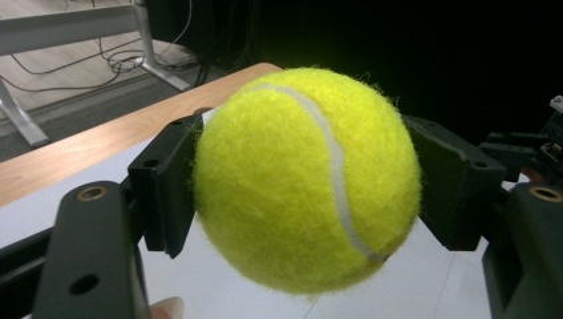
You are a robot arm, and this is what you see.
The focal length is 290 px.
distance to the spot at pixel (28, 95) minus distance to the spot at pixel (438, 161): 148.2 centimetres
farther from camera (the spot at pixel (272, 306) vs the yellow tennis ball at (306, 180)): the spot at pixel (272, 306)
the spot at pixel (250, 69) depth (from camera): 64.4 centimetres
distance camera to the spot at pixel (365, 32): 112.1 centimetres
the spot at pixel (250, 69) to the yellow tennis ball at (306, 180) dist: 61.4 centimetres
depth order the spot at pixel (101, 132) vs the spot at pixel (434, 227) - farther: the spot at pixel (101, 132)
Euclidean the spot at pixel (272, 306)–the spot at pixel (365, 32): 112.1 centimetres
